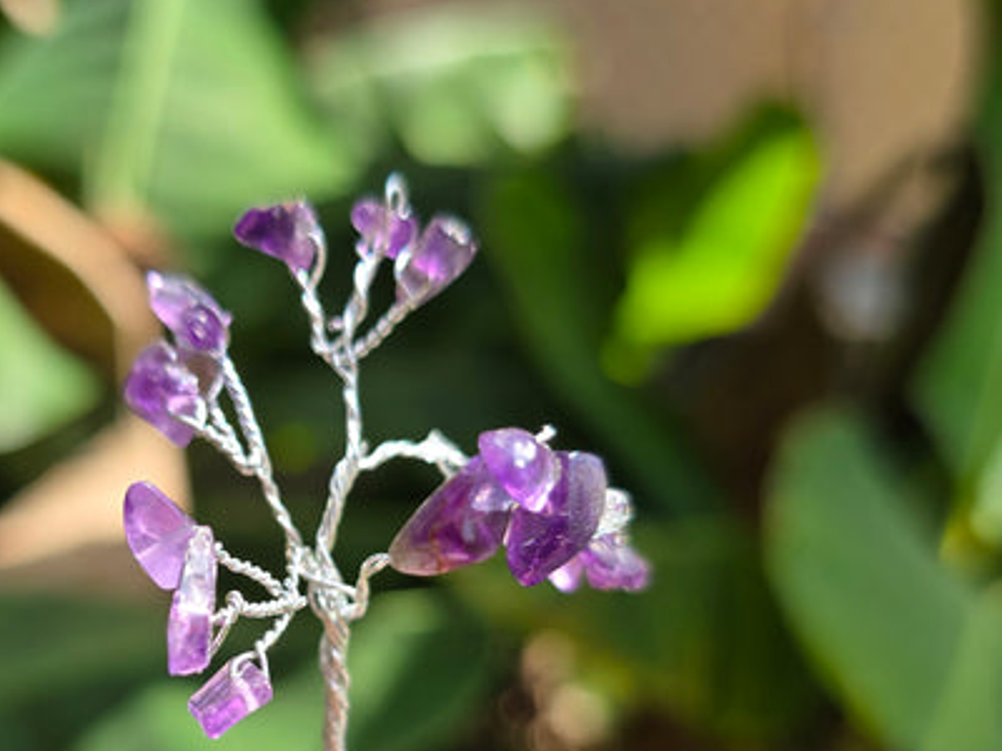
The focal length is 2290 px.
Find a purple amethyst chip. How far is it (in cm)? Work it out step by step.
Position in the image: (194, 607)
Opposite edges: (184, 674), (204, 526)
Span in pixels = √((204 − 184)² + (674 − 526)²) = 149 px
Physical span ≈ 1.4 cm
Distance = focal length × physical span ÷ span in pixels = 2290 × 1.4 ÷ 149 = 21.5 cm
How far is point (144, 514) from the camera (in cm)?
21.3
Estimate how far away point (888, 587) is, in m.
0.352
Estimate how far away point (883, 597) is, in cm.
34.9
